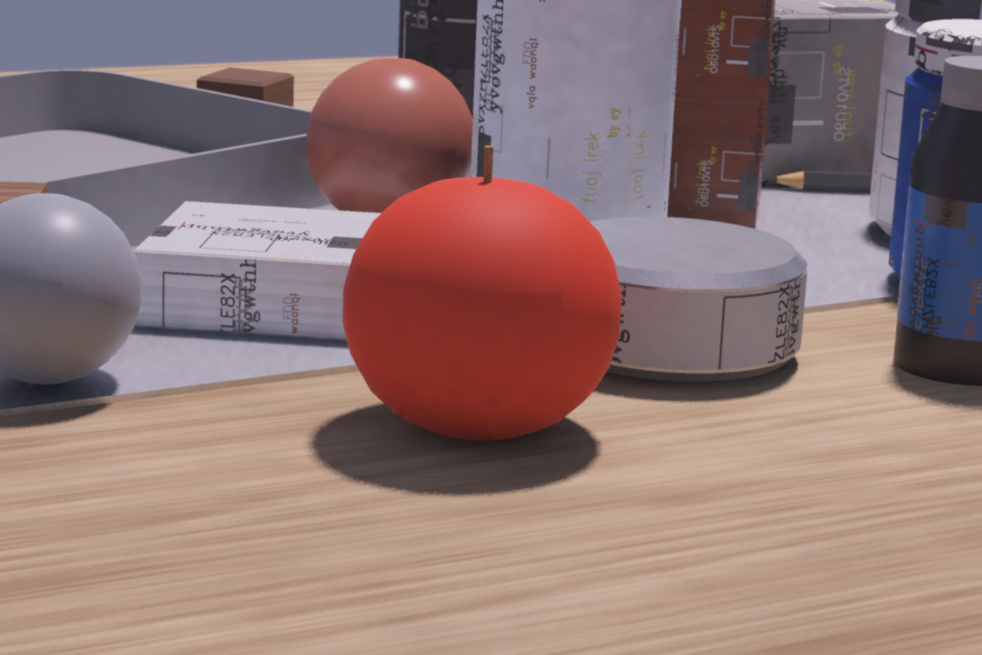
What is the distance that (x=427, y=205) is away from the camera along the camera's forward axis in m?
0.63

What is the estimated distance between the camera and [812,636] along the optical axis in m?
0.52

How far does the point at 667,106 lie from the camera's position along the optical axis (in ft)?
2.69

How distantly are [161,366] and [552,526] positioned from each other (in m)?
0.17

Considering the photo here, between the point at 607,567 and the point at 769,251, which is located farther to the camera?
the point at 769,251

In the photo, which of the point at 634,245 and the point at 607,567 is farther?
the point at 634,245

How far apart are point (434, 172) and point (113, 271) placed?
225mm

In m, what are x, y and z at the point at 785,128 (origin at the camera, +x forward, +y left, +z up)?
(0.992, -0.129, 0.088)

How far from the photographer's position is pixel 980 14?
34.03 inches

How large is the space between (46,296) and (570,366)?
5.99 inches

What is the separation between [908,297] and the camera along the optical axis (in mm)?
730

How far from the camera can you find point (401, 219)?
62.8 cm

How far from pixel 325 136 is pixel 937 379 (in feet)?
0.86

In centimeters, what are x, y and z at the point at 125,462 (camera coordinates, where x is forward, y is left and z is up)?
(61.9, 10.0, -3.7)

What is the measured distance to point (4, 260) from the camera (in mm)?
646

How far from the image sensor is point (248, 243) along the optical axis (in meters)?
0.75

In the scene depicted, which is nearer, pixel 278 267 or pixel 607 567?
pixel 607 567
